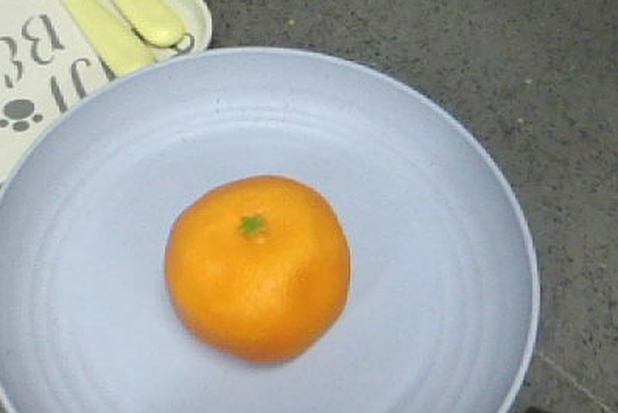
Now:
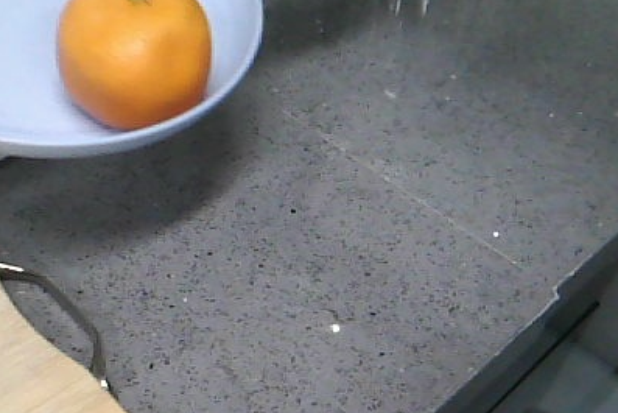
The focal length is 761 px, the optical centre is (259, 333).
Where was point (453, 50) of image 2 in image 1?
[528, 30]
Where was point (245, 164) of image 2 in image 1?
hidden
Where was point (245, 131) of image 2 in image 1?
hidden
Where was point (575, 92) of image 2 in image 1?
out of view
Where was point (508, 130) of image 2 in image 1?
[600, 171]
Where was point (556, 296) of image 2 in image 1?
out of view
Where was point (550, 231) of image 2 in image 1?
out of view
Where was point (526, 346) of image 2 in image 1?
out of view
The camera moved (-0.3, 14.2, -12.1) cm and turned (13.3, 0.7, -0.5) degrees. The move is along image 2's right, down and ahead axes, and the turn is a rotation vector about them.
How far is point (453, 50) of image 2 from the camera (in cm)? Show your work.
In image 1: (528, 30)
Lens distortion: small
Corrected for the turn = (528, 30) rotated by (-13.3, -0.7, 0.5) degrees = (503, 223)
Parallax in y = 223 - 50 = 173 px
Pixels from centre = 223 - 333 = -110 px
Depth = (focal length * move down - pixels from centre * move ahead) / parallax = (761 * 14.2 - (-110) * (-12.1)) / 173 = (10806.2 - 1331) / 173 = 9475.2 / 173 = 54.8 cm
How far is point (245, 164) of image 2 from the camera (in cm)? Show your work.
In image 1: hidden, so can't triangulate
Estimated depth ~ 46.9 cm
